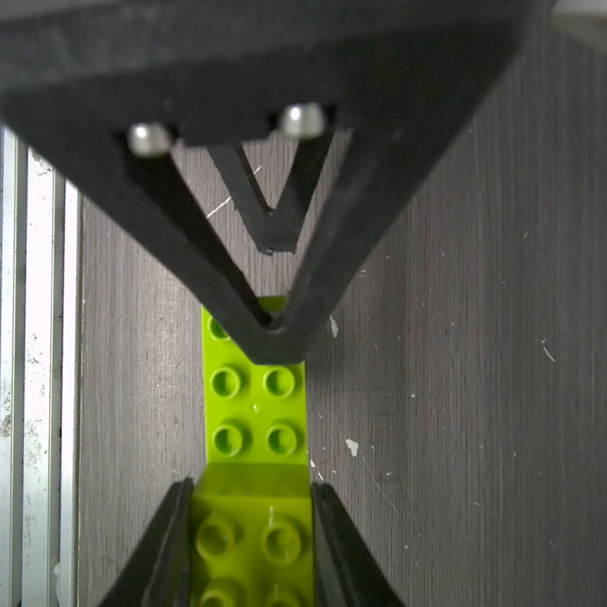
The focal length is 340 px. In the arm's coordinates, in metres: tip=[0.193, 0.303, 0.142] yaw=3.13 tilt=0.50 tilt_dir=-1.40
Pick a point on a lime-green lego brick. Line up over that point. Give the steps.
Lime-green lego brick: pixel (251, 511)
Spot straight below the gripper: (262, 500)
Offset right in the image ~ -0.002 m
Offset up in the image ~ 0.003 m
Image right, in the arm's axes = (cos(yaw), sin(yaw)) = (cos(3.13), sin(3.13)) = (-1.000, 0.012)
Image up, in the arm's axes = (-sin(yaw), cos(yaw)) = (-0.012, -1.000)
Move = offset right * image right + offset up * image up = -0.002 * (-1.000, 0.012) + 0.003 * (-0.012, -1.000) = (0.002, -0.003) m
New position = tip + move = (0.193, 0.303) + (0.002, -0.003) = (0.195, 0.300) m
Length of the move = sqrt(0.002**2 + (-0.003)**2) = 0.004 m
Lined up before moving (within 0.02 m)? 0.004 < 0.02, so yes
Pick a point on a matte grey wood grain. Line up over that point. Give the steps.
Matte grey wood grain: pixel (537, 370)
Spot straight below the gripper: (262, 500)
Offset right in the image ~ 0.156 m
Offset up in the image ~ 0.019 m
Image right, in the arm's axes = (cos(yaw), sin(yaw)) = (cos(3.13), sin(3.13)) = (-1.000, 0.012)
Image up, in the arm's axes = (-sin(yaw), cos(yaw)) = (-0.012, -1.000)
Move = offset right * image right + offset up * image up = 0.156 * (-1.000, 0.012) + 0.019 * (-0.012, -1.000) = (-0.156, -0.017) m
New position = tip + move = (0.193, 0.303) + (-0.156, -0.017) = (0.037, 0.286) m
Length of the move = sqrt((-0.156)**2 + (-0.017)**2) = 0.157 m
Lined up before moving (within 0.02 m)? 0.157 >= 0.02, so no
